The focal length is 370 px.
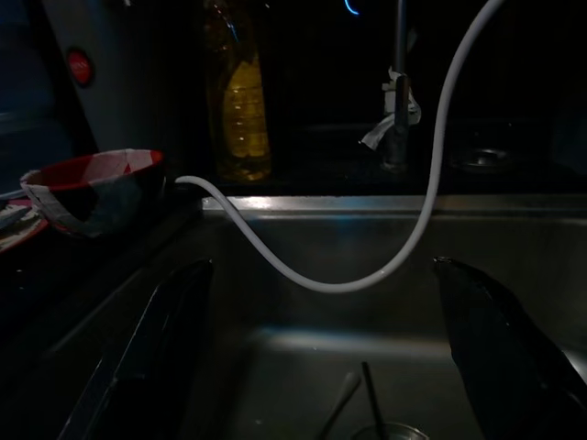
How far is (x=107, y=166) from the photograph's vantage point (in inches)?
16.91

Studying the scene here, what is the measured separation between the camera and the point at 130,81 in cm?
46.0

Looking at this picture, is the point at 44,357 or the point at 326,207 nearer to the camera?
the point at 44,357

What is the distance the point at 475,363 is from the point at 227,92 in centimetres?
47.7

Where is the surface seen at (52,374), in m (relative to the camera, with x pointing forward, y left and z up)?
(0.276, 0.175, -0.119)

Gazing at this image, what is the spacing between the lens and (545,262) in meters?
0.413

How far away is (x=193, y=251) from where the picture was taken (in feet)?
1.489

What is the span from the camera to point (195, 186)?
1.686 feet

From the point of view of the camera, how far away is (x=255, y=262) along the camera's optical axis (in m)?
0.483

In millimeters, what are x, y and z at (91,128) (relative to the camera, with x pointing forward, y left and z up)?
(501, 266, 115)

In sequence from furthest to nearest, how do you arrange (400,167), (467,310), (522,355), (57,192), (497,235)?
(400,167) > (497,235) > (57,192) > (467,310) > (522,355)

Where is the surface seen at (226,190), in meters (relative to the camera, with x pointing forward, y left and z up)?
(0.509, 0.086, 0.033)

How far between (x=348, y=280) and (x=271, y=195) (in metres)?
0.151

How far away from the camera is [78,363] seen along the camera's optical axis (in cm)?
29.7

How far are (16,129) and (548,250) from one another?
0.669 metres

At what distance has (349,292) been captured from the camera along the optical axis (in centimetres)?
44.8

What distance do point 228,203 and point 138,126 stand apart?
153 mm

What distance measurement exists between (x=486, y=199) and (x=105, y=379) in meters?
0.449

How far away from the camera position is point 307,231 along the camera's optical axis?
0.476 meters

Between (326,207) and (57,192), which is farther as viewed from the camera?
(326,207)

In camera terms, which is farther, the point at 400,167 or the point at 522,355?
the point at 400,167

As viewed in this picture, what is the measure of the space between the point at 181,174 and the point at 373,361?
1.214 feet

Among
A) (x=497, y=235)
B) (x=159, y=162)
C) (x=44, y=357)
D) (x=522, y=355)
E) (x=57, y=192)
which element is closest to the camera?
(x=522, y=355)
